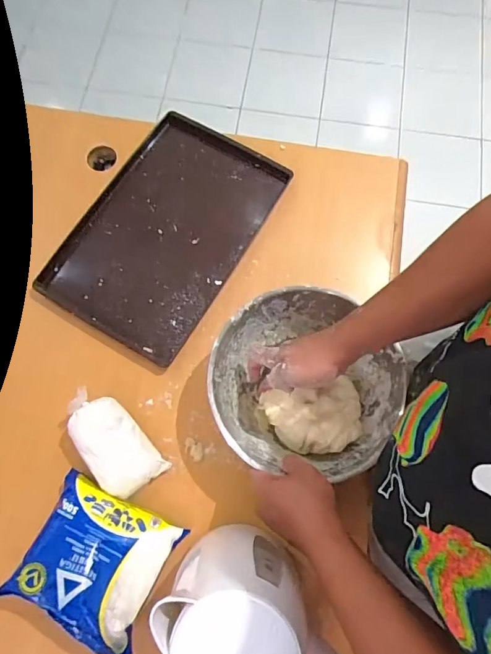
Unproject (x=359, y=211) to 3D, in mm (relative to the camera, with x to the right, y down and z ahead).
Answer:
(181, -183, 696)

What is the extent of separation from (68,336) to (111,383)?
0.101m

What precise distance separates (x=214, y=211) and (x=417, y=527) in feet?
1.702

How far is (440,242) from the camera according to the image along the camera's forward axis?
1.281 feet

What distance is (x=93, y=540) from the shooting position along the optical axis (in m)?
0.512

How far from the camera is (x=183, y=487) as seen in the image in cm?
57.9

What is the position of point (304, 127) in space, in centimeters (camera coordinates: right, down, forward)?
(21.5, -72.7, 160.3)

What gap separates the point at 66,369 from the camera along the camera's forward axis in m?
0.643

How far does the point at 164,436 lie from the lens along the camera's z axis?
0.599 meters

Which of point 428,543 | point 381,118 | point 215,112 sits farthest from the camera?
point 381,118

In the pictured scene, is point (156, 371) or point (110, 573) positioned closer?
point (110, 573)

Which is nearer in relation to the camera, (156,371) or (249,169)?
(156,371)

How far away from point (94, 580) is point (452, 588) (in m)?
0.401

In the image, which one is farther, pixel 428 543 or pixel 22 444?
pixel 22 444

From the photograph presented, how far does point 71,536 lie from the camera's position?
1.678ft

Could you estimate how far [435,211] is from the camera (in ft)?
4.893

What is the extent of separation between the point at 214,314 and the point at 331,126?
1243 mm

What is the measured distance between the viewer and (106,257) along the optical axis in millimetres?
667

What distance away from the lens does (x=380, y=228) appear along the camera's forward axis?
68.8 centimetres

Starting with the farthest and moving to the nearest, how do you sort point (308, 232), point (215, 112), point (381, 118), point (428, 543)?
point (381, 118) > point (215, 112) > point (308, 232) > point (428, 543)

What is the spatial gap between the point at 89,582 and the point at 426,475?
1.326 ft

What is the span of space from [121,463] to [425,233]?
1.321m

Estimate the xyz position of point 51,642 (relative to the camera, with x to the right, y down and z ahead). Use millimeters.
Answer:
(-232, 377, 525)
